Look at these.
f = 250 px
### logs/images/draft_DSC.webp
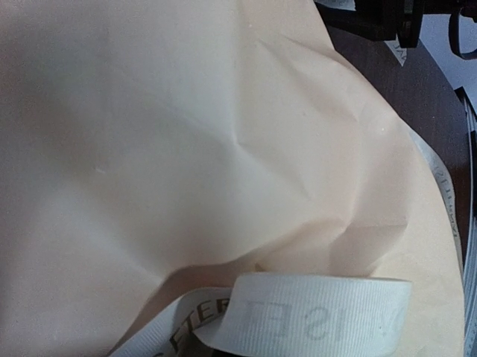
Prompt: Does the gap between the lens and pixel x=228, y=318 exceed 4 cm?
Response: Yes.

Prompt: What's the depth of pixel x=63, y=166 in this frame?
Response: The depth is 7.2 cm.

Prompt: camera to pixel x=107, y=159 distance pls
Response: It's 7.7 cm away.

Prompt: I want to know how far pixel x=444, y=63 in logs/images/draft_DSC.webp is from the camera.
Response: Maybe 35.0 cm.

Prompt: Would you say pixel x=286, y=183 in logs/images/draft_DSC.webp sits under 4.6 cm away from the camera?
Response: No.

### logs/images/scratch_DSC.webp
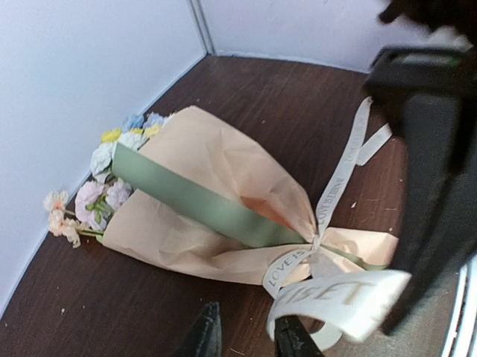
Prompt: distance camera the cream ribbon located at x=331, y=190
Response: Estimated at 33.0 cm.

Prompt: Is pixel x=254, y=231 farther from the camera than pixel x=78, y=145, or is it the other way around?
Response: It would be pixel x=78, y=145.

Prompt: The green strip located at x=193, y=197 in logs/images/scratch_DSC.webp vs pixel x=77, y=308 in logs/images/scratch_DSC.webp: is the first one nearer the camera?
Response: Yes.

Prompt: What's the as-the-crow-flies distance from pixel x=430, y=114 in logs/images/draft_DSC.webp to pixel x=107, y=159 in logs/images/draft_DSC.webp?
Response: I get 33.6 cm.

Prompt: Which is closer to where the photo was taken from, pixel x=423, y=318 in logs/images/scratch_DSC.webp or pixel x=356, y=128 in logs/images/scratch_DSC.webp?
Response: Pixel x=423, y=318 in logs/images/scratch_DSC.webp, it seems.

